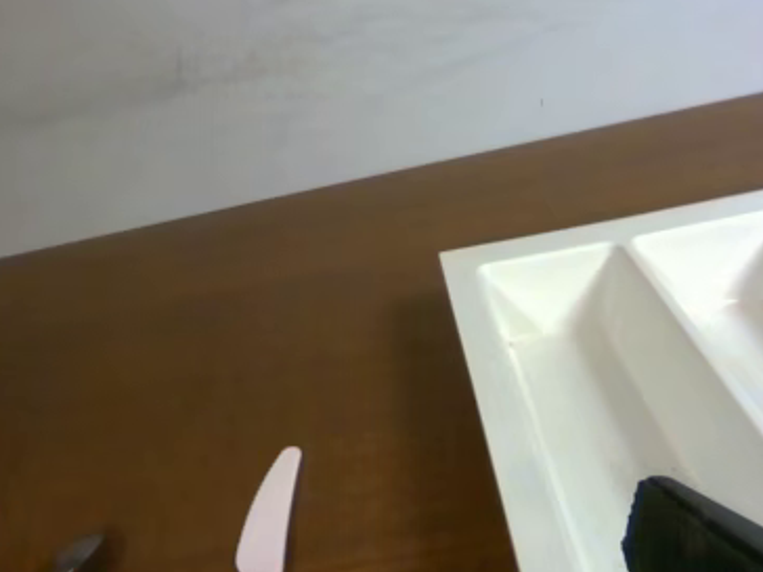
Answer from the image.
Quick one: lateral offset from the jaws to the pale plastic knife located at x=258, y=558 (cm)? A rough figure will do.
2 centimeters left
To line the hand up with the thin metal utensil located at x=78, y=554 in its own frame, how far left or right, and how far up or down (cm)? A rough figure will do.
11 centimeters left, 18 centimeters down
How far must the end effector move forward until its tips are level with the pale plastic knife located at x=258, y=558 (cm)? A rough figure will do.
14 centimeters
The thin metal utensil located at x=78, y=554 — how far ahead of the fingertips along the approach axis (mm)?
151 millimeters
